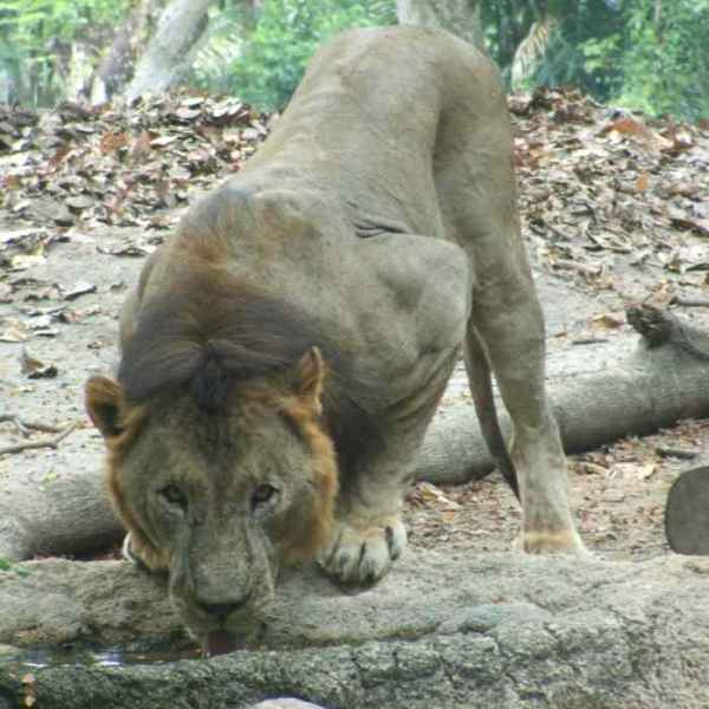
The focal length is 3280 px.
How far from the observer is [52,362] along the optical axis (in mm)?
16547

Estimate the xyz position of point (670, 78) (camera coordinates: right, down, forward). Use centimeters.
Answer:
(548, -478, 5687)

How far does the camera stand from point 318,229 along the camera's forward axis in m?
10.0

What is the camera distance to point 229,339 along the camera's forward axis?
8.37 m

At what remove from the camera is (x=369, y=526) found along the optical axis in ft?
32.0

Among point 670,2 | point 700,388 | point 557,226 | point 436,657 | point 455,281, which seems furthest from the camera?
point 670,2

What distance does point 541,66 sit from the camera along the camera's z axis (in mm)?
57937

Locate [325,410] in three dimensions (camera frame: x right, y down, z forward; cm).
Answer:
(-8, 16, 930)

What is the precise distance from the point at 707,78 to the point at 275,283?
4952cm

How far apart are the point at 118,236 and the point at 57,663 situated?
12.1 metres

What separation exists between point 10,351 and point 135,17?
98.7 ft

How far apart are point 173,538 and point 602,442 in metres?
7.96

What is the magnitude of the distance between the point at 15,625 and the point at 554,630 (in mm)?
1808

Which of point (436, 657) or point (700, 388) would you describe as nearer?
point (436, 657)

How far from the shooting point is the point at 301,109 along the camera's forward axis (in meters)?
11.9

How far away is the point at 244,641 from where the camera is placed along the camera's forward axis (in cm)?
814

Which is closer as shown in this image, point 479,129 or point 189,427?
point 189,427

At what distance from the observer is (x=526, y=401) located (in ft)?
42.8

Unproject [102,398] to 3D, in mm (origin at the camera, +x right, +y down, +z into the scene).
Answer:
(-657, 115, 8547)

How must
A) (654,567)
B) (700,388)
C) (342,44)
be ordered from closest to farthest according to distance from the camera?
1. (654,567)
2. (342,44)
3. (700,388)

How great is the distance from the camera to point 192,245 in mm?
9234

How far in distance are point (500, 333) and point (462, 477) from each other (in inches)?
92.2

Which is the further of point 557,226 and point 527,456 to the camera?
point 557,226
